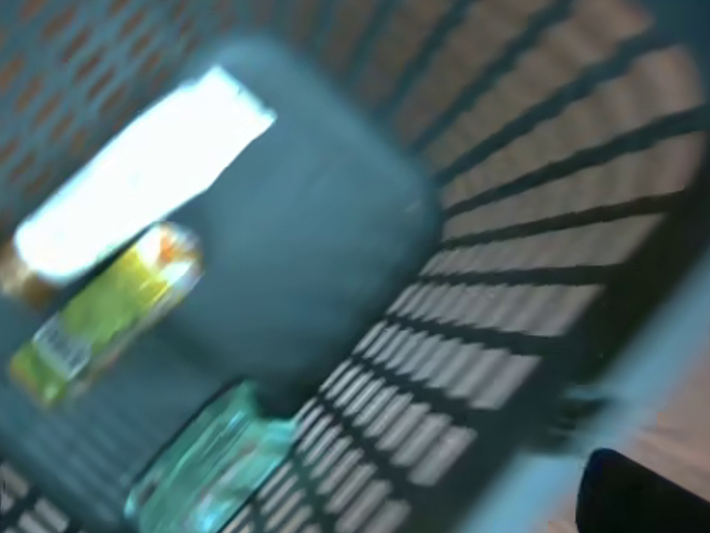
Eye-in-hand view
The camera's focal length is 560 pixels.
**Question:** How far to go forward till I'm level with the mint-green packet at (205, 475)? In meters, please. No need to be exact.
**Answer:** 0.19 meters.

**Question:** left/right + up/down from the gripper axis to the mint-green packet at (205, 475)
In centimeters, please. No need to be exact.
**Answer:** 5 centimeters left / 19 centimeters down.

